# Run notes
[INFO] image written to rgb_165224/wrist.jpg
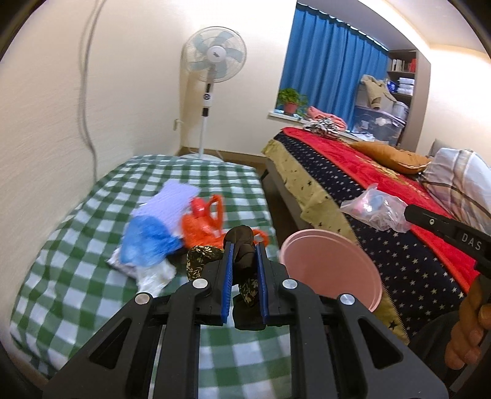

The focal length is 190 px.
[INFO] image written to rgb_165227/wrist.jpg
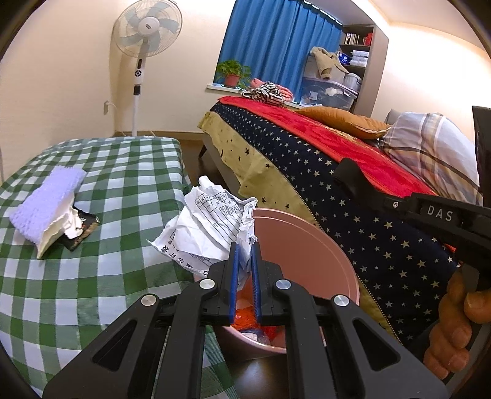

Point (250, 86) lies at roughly 1.807 metres from the camera.
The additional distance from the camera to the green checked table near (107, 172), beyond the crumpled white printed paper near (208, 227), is 0.161 metres.
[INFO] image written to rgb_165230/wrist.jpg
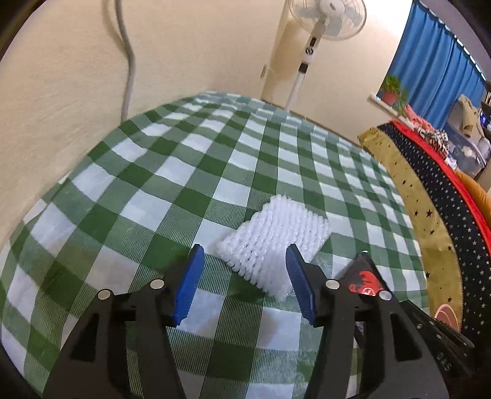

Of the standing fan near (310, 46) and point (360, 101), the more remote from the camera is point (360, 101).
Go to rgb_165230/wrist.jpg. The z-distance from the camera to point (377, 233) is 0.197 metres.
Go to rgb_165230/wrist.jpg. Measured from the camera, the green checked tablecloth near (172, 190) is 0.158 metres away.
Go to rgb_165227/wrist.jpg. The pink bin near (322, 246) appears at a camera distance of 0.323 metres.
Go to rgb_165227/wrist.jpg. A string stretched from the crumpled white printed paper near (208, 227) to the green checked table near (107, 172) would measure 0.306 metres.
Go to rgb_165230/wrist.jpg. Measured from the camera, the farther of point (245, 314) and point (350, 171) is point (350, 171).
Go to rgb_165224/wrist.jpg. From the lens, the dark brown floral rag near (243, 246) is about 0.124 metres away.
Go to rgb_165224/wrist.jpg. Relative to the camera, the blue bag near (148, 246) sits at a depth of 0.216 metres.
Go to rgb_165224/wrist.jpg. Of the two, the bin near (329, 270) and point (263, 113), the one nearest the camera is the bin near (329, 270).
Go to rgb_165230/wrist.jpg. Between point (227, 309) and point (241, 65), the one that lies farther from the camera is point (241, 65).
